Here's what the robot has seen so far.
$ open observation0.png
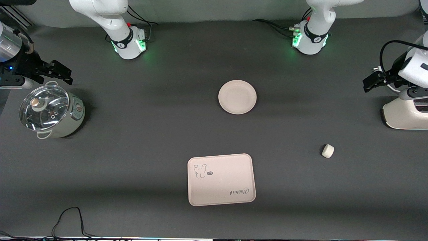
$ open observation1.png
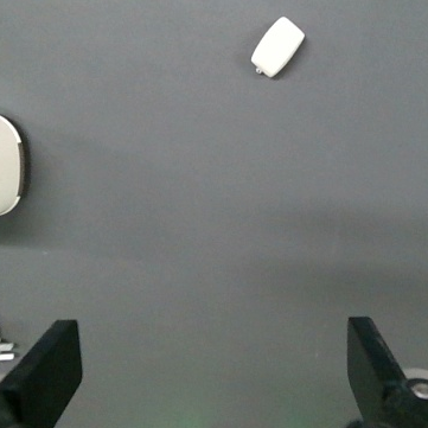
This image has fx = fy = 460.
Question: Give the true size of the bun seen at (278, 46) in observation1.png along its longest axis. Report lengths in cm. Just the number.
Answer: 6.6

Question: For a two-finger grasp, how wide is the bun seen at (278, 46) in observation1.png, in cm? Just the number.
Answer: 4.0

